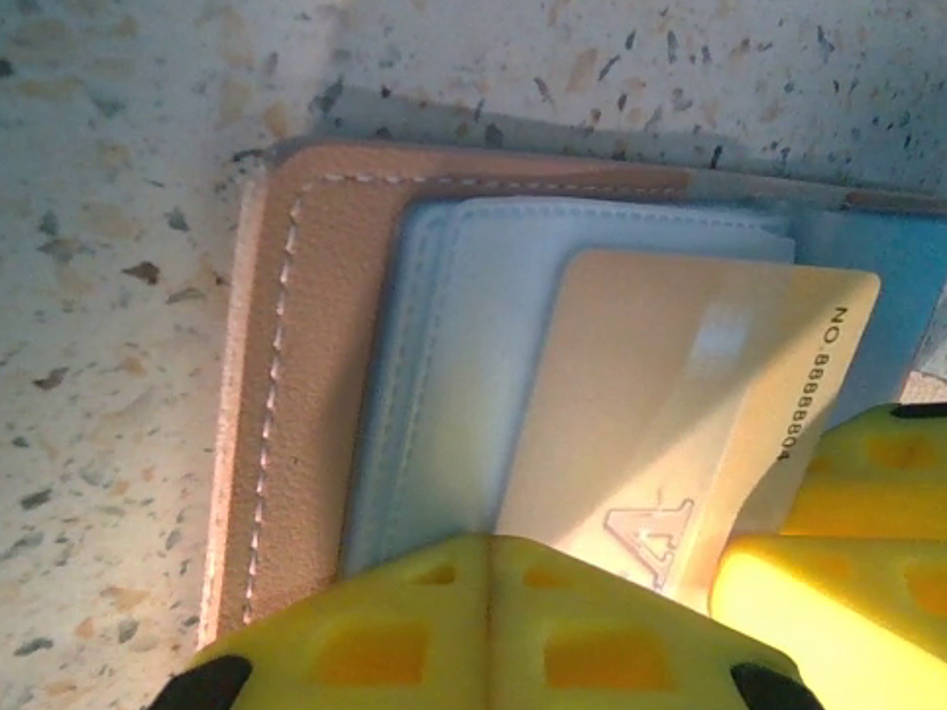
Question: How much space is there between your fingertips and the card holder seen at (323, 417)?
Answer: I'd put it at 0.035 m.

